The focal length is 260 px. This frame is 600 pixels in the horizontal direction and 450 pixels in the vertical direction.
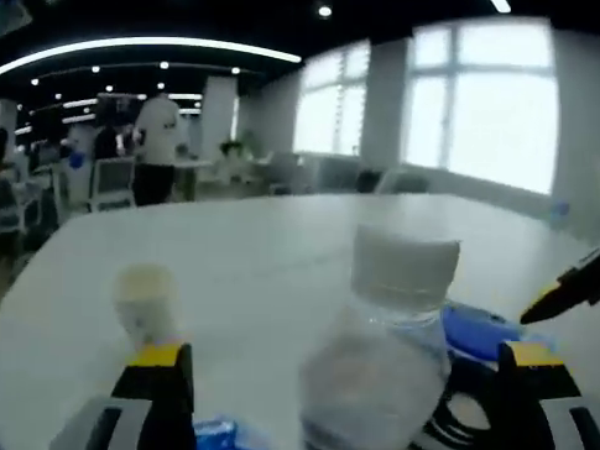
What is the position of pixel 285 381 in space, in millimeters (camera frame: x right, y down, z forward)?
(-18, 140, 207)

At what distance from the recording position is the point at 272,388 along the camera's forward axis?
198mm

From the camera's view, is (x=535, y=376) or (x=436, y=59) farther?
(x=436, y=59)

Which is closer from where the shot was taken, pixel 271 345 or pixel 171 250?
pixel 271 345

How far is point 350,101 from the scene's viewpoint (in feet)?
11.012

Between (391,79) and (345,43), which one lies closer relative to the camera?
(391,79)

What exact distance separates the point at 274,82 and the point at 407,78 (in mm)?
3561

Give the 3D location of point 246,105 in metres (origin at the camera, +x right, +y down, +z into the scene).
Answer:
(-1.287, -2.693, 5.478)

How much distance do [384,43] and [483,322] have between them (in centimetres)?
355.4

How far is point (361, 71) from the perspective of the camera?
3096 mm

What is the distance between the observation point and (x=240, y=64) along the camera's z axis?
4.610 metres

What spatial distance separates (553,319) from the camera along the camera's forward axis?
24.9 centimetres

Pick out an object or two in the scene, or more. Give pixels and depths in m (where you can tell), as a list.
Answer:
- small white cup (145, 302): 0.184 m
- cable (458, 420)
- clear plastic bottle (376, 373)
- white table (271, 237): 0.586 m

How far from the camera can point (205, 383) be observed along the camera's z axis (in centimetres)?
19.4

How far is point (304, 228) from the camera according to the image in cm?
67.5

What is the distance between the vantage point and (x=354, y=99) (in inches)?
129.29

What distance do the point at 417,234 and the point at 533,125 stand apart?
6.513 feet

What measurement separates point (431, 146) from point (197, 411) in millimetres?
2857
